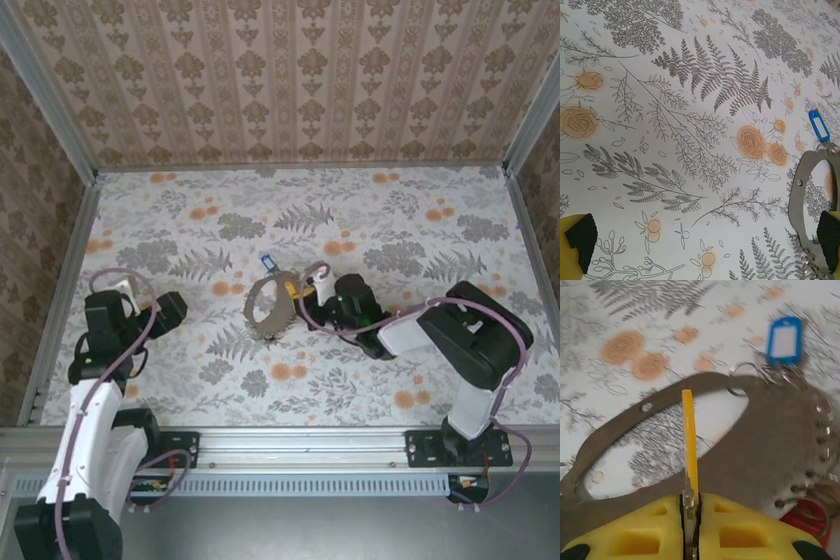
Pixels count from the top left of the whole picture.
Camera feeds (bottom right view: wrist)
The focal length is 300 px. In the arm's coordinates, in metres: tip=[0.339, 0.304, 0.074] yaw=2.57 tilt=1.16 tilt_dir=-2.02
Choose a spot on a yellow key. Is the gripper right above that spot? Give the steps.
Yellow key: at (689, 436)
Spot straight below the gripper: (722, 552)
Offset right in the image ≈ 0.007 m, ignoring height (the point only appears left of the landing spot because of the viewpoint)
Offset up in the image ≈ 0.012 m
Image right, in the arm's axes = (cos(yaw), sin(yaw)) = (cos(2.57), sin(2.57)) = (-0.841, 0.541)
Image up, in the arm's axes = (-sin(yaw), cos(yaw)) = (-0.541, -0.841)
Move = offset right × image right + offset up × image up = 0.007 × (-0.841, 0.541) + 0.012 × (-0.541, -0.841) = (-0.012, -0.006) m
New position = tip + move = (0.339, 0.304) + (-0.012, -0.006) = (0.327, 0.298) m
Distance to move = √((-0.012)² + (-0.006)²) = 0.013 m
Lined up (within 0.02 m)? 0.013 < 0.02, so yes
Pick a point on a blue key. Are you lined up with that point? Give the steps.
Blue key: at (785, 342)
Spot straight below the gripper: (722, 552)
Offset right in the image ≈ 0.056 m
Offset up in the image ≈ 0.127 m
Image right, in the arm's axes = (cos(yaw), sin(yaw)) = (cos(2.57), sin(2.57)) = (-0.841, 0.541)
Image up, in the arm's axes = (-sin(yaw), cos(yaw)) = (-0.541, -0.841)
Move = offset right × image right + offset up × image up = 0.056 × (-0.841, 0.541) + 0.127 × (-0.541, -0.841) = (-0.116, -0.077) m
New position = tip + move = (0.339, 0.304) + (-0.116, -0.077) = (0.223, 0.227) m
Distance to move = √((-0.116)² + (-0.077)²) = 0.139 m
Lined up (within 0.02 m)? 0.139 ≥ 0.02, so no
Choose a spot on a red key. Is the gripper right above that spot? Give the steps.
Red key: at (803, 518)
Spot straight below the gripper: (722, 552)
Offset right in the image ≈ 0.038 m
Offset up in the image ≈ 0.010 m
Image right, in the arm's axes = (cos(yaw), sin(yaw)) = (cos(2.57), sin(2.57)) = (-0.841, 0.541)
Image up, in the arm's axes = (-sin(yaw), cos(yaw)) = (-0.541, -0.841)
Move = offset right × image right + offset up × image up = 0.038 × (-0.841, 0.541) + 0.010 × (-0.541, -0.841) = (-0.037, 0.012) m
New position = tip + move = (0.339, 0.304) + (-0.037, 0.012) = (0.302, 0.316) m
Distance to move = √((-0.037)² + 0.012²) = 0.039 m
Lined up (within 0.02 m)? 0.039 ≥ 0.02, so no
